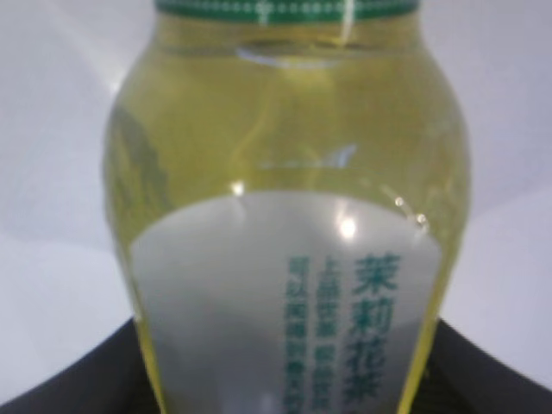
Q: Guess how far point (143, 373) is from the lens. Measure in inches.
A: 2.9 inches.
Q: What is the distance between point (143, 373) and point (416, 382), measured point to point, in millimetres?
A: 52 millimetres.
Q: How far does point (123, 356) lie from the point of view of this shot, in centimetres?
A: 7.8 centimetres.
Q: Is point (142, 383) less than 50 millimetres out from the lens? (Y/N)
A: N.
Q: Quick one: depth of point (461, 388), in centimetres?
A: 6.8 centimetres.
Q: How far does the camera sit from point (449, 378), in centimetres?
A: 7.1 centimetres.
